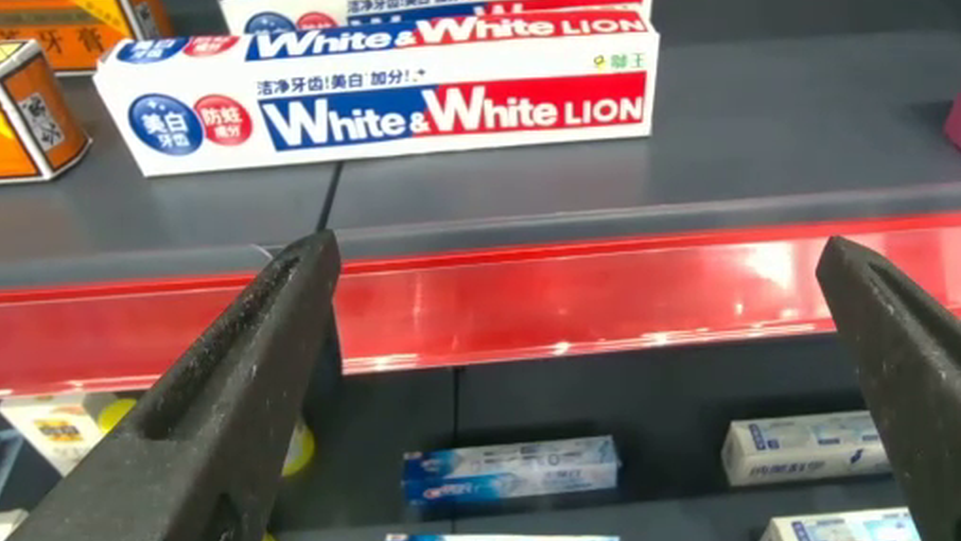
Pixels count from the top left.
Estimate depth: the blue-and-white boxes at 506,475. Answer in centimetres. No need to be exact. ~59 centimetres
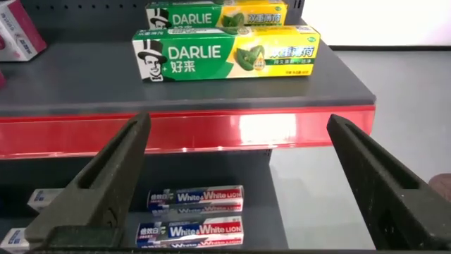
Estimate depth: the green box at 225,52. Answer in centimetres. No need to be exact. ~24 centimetres
